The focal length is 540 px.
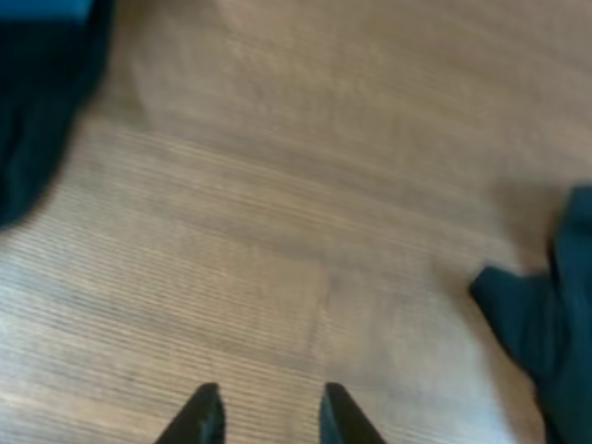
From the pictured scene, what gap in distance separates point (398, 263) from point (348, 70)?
0.369ft

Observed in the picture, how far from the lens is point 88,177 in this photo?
9.71 inches

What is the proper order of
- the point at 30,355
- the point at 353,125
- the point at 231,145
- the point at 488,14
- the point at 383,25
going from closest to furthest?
the point at 30,355 < the point at 231,145 < the point at 353,125 < the point at 383,25 < the point at 488,14

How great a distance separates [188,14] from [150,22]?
0.02 metres

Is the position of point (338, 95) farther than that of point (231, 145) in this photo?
Yes

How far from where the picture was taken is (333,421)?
79 mm

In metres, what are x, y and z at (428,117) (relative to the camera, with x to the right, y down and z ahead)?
(0.077, -0.061, 0.317)

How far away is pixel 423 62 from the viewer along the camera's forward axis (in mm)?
326

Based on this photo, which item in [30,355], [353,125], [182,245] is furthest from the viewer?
[353,125]

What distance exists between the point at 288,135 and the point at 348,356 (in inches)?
4.60

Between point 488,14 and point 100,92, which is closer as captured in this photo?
point 100,92

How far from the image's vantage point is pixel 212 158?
26.8 centimetres

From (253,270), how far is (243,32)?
131 millimetres

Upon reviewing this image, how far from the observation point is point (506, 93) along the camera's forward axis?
341 millimetres

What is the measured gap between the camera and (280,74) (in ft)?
0.96

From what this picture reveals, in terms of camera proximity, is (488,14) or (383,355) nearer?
(383,355)

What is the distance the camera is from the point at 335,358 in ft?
0.86

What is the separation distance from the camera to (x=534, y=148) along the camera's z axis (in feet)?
1.10

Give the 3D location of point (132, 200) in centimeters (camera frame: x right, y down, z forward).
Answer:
(-7.7, -1.0, 25.0)

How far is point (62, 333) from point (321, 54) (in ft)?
0.65

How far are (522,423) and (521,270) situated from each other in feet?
0.27

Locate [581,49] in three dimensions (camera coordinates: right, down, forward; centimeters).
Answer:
(19.4, -11.8, 37.2)

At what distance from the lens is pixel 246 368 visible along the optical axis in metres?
0.25
